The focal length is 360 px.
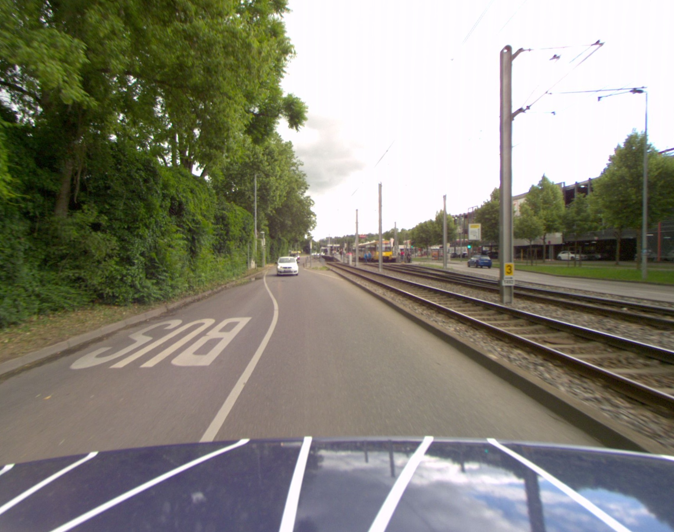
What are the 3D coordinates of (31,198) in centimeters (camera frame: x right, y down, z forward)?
(-692, -152, 749)

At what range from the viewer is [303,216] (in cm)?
5738

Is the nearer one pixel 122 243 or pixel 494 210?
pixel 122 243

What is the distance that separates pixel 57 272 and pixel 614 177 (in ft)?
114

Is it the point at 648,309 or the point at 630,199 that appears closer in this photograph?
the point at 648,309

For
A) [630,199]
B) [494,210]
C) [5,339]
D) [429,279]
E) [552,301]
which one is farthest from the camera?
[494,210]

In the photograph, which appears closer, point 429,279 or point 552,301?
point 552,301

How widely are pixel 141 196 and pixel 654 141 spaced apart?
33073 millimetres

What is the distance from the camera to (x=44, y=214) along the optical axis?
26.6ft

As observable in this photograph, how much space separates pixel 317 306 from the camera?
11096 mm

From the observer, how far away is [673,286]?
67.6 ft

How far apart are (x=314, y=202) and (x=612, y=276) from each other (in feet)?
139

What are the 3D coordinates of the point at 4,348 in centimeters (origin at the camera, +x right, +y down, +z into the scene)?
(-569, 141, 568)

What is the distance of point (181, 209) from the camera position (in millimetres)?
12361

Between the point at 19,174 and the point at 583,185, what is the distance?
2323 inches

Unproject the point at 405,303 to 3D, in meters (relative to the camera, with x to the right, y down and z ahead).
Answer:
(2.02, 1.15, 11.20)

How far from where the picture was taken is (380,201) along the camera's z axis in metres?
30.6

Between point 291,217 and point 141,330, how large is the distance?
49.5m

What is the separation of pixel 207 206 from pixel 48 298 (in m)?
8.29

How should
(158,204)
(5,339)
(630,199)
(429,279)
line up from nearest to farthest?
(5,339)
(158,204)
(429,279)
(630,199)

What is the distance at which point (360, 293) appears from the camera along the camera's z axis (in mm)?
14185

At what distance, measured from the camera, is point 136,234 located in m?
9.41

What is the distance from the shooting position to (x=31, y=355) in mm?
5481
